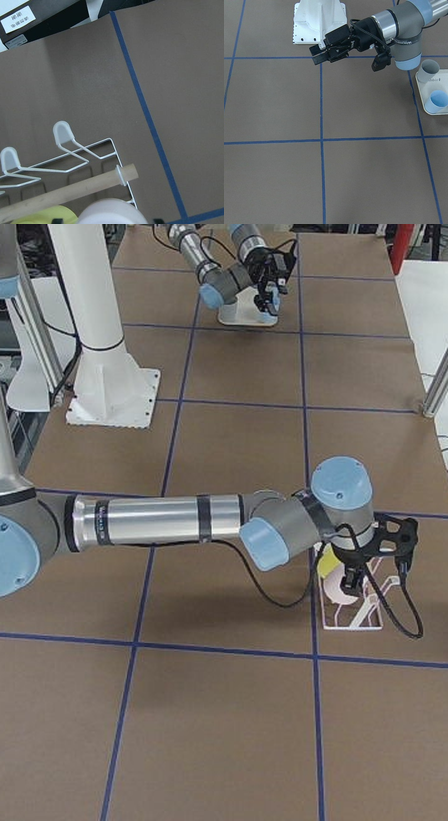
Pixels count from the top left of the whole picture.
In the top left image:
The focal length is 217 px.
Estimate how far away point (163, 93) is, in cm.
38.8
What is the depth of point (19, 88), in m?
0.44
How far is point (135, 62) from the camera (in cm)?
41.3
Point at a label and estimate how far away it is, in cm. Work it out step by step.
Position in the image: (16, 20)
Endpoints: (3, 28), (32, 12)
Apparent size = sqrt((32 - 3)^2 + (28 - 12)^2) = 33 px
Actual size: about 8.0 cm
Distance = focal length * actual size / apparent size = 217 * 8.0 / 33 = 52.6 cm
